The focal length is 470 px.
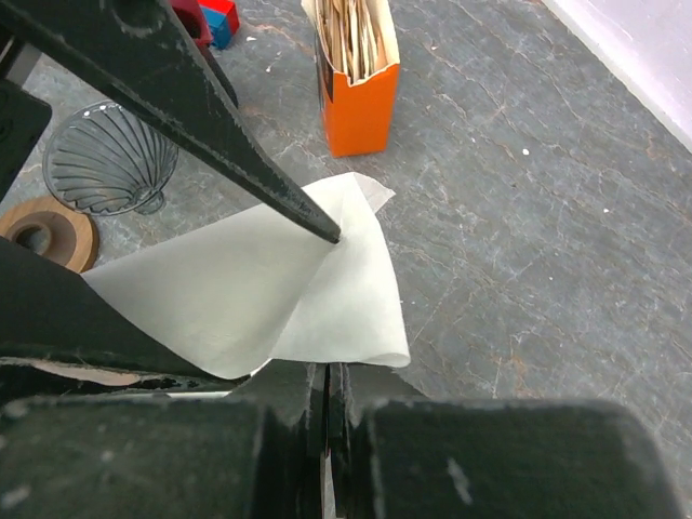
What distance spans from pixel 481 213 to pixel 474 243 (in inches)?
1.32

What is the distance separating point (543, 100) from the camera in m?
0.510

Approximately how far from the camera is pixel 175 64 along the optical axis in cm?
7.7

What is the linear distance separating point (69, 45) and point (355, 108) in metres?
0.350

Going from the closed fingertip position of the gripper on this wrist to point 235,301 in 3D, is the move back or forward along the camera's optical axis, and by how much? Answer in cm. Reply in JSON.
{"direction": "back", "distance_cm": 2.4}

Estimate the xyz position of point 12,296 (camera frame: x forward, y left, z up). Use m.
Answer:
(0.092, 0.068, -0.008)

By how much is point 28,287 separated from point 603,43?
0.618 meters

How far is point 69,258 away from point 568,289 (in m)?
0.465

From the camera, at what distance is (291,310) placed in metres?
0.122

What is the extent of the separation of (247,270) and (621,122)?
518mm

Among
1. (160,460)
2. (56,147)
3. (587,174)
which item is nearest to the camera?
(160,460)

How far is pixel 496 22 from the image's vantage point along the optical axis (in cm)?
54.2

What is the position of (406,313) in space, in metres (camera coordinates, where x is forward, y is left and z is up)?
(0.430, -0.055, -0.049)

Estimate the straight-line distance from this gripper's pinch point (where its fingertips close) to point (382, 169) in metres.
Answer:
0.347

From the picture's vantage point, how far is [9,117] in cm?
10.3

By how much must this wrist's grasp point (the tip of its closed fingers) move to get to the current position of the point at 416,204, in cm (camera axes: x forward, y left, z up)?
(31.5, -7.5, 7.1)

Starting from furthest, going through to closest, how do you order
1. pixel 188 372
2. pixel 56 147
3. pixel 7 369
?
1. pixel 56 147
2. pixel 188 372
3. pixel 7 369

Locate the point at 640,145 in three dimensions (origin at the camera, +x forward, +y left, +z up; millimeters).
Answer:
(498, -311, 120)

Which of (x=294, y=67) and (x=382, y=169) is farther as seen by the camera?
(x=294, y=67)

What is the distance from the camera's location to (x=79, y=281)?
11.7 centimetres

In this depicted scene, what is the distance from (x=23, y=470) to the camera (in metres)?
0.030

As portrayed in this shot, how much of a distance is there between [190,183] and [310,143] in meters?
0.128

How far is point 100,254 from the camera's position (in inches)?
17.11

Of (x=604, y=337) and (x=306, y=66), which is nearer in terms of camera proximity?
(x=604, y=337)

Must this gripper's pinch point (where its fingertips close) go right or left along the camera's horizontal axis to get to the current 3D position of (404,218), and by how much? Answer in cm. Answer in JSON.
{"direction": "right", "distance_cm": 6.3}

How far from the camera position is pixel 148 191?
440 millimetres

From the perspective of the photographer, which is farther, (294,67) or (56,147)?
(294,67)
